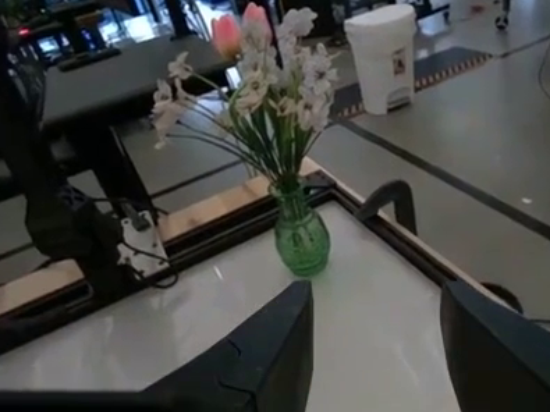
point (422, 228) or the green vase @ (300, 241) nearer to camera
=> green vase @ (300, 241)
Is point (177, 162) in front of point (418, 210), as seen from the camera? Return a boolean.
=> false
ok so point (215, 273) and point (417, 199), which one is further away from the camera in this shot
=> point (417, 199)
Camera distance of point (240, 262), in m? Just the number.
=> 0.69
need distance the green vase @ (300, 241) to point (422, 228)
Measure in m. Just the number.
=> 1.55
